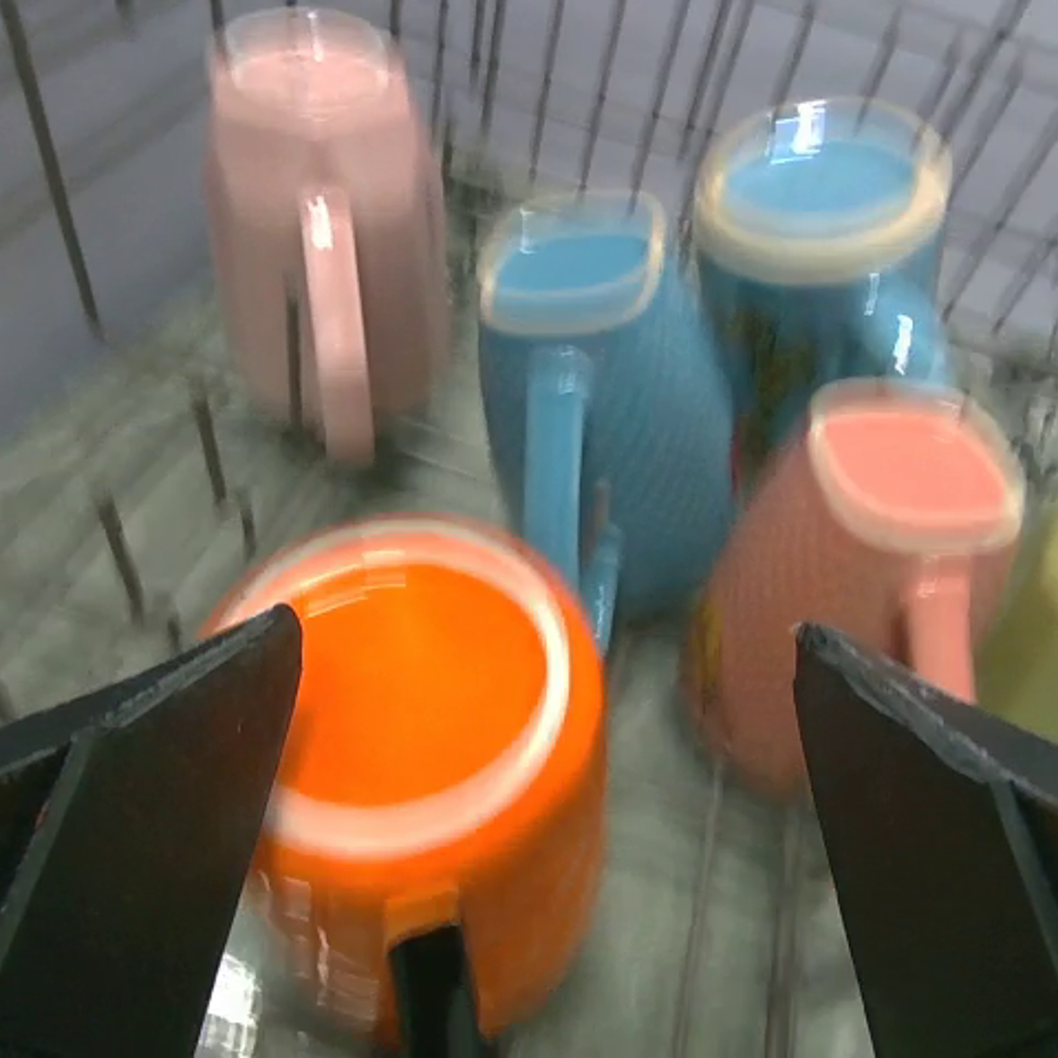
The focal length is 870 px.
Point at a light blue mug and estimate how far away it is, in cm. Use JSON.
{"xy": [609, 406], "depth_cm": 22.9}
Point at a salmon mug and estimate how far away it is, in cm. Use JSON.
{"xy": [325, 192], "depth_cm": 25.5}
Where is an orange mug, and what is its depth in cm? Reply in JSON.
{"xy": [441, 772], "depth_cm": 15.2}
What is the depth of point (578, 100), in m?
0.481
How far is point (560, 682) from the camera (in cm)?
16.6
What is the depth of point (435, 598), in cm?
17.7
